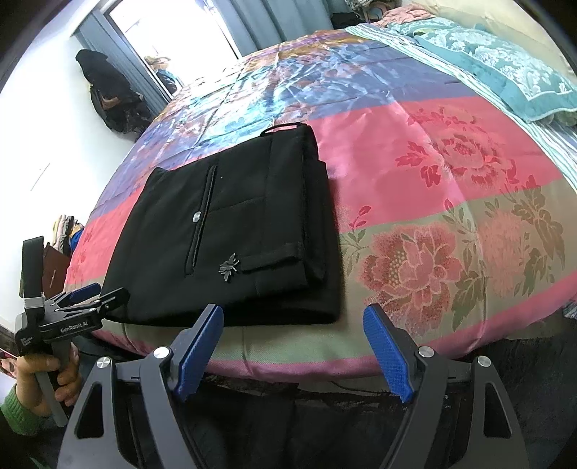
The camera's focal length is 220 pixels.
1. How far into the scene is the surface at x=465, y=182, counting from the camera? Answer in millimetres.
171 mm.
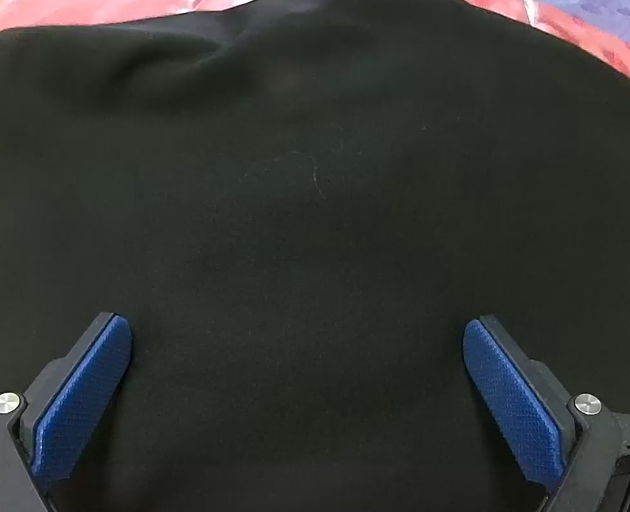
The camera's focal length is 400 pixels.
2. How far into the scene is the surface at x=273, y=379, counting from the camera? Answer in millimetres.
110 mm.
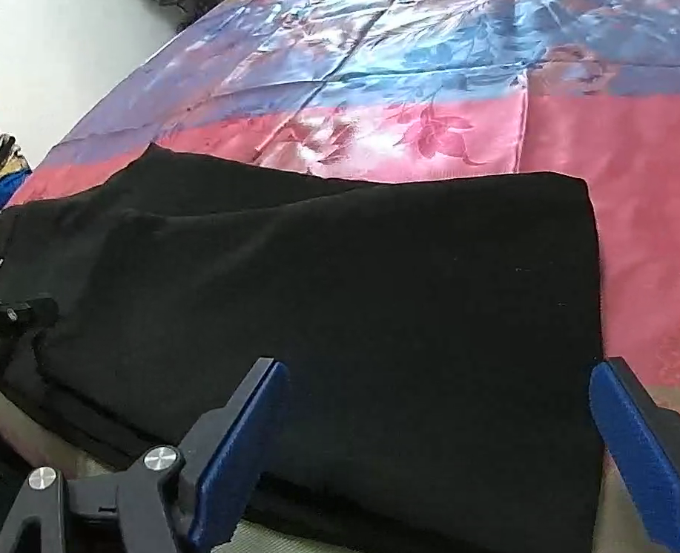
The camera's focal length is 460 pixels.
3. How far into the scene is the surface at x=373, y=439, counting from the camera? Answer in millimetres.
166 mm.
